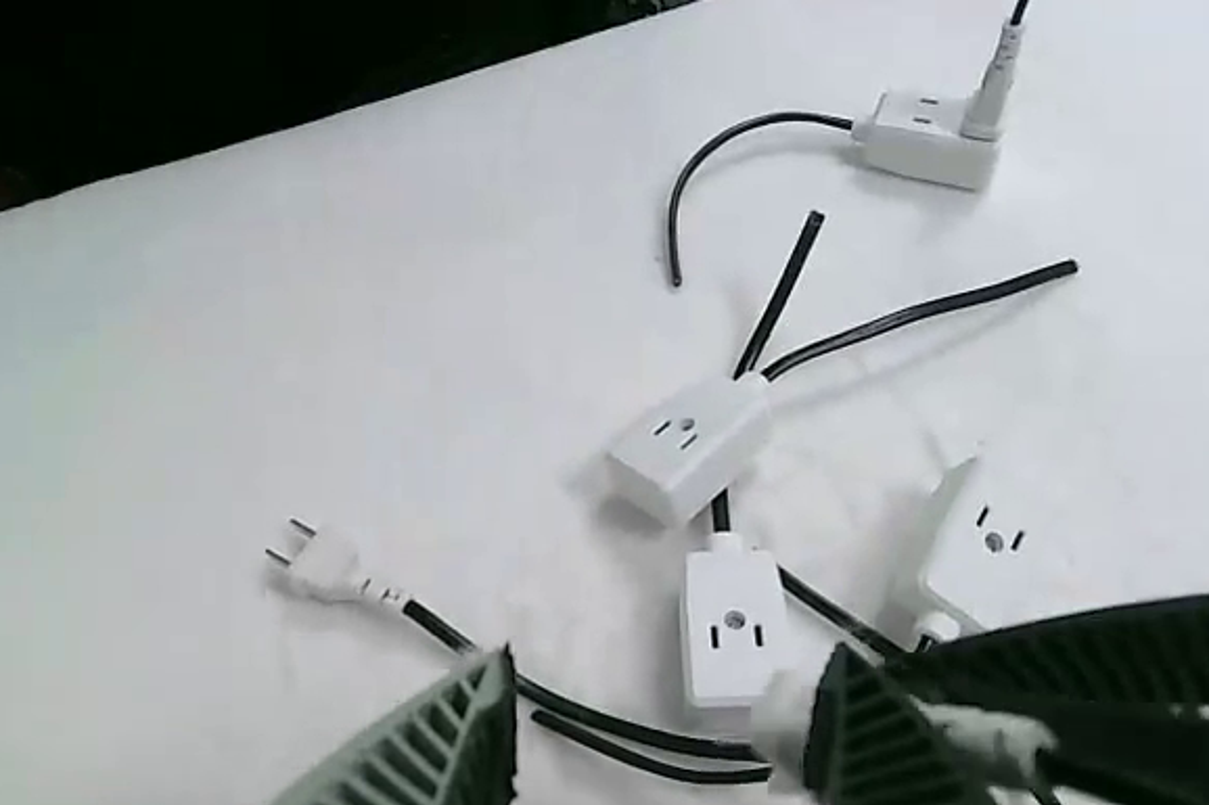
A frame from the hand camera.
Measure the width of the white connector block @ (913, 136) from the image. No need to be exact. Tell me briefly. The white connector block @ (913, 136) has a width of 46 millimetres.
